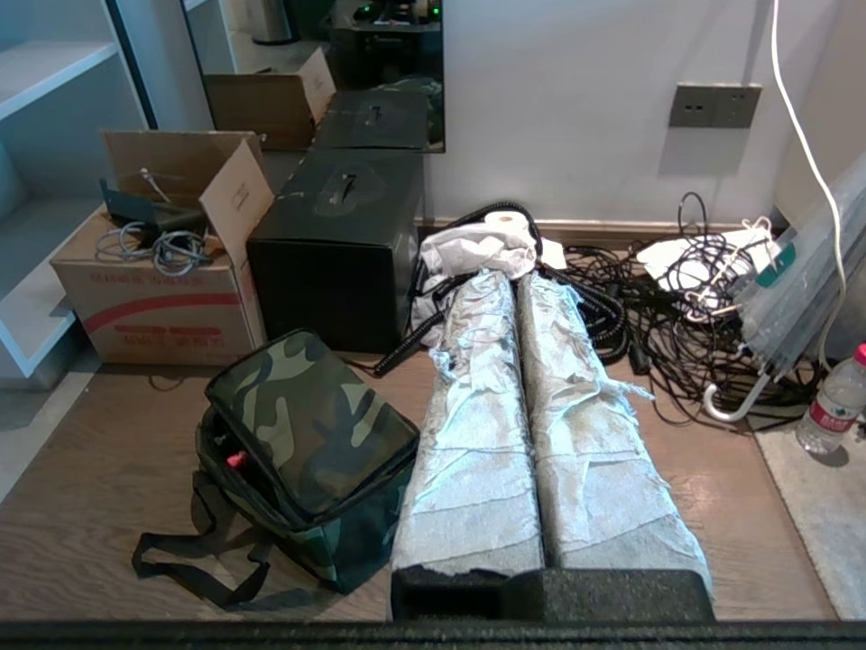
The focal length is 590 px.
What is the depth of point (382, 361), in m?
1.04
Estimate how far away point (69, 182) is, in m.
1.27
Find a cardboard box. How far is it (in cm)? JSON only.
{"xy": [270, 102], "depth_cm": 116.3}
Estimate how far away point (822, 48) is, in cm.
107.0
